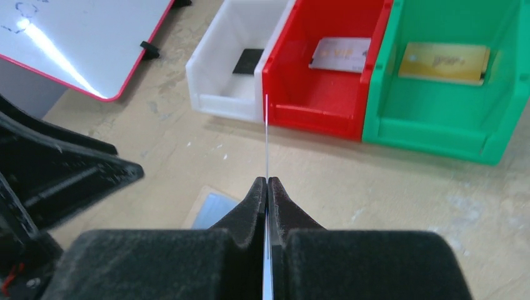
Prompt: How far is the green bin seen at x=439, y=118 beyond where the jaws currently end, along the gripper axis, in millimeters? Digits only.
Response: 137

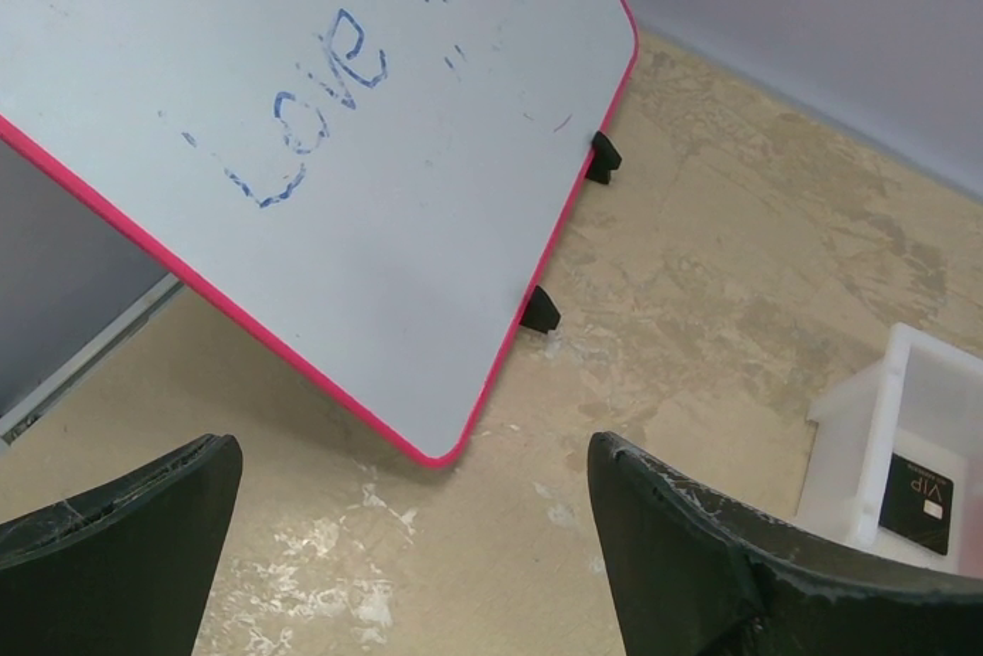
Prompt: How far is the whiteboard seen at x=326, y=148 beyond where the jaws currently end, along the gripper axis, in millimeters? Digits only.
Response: 187

